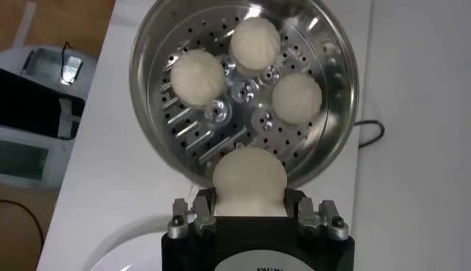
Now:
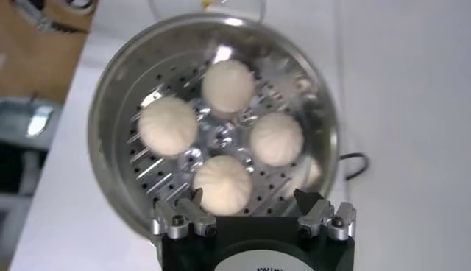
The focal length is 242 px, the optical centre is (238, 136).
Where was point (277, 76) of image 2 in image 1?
[303, 37]
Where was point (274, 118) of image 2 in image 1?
[296, 78]
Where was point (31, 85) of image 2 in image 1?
[61, 35]
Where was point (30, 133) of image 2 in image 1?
[63, 82]
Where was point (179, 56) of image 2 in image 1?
[209, 11]
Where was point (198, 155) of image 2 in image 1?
[222, 106]
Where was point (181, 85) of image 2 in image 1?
[211, 39]
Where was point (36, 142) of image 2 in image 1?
[69, 90]
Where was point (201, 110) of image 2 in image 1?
[228, 65]
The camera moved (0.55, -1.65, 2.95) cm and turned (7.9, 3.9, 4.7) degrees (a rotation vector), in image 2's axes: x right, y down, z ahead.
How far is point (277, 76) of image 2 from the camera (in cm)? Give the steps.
Same point in image 1: (303, 37)
Lens distortion: small
With the camera's turn undone = (303, 37) rotated by (-7.9, -3.9, -4.7) degrees = (277, 71)
Disparity in y = 71 − 76 = -5 px, too small to triangulate
Depth ≈ 39.6 cm
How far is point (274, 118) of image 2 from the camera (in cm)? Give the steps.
Same point in image 1: (296, 78)
Lens distortion: small
With the camera's turn undone = (296, 78) rotated by (-7.9, -3.9, -4.7) degrees = (274, 109)
Disparity in y = 109 − 118 = -9 px, too small to triangulate
Depth ≈ 34.0 cm
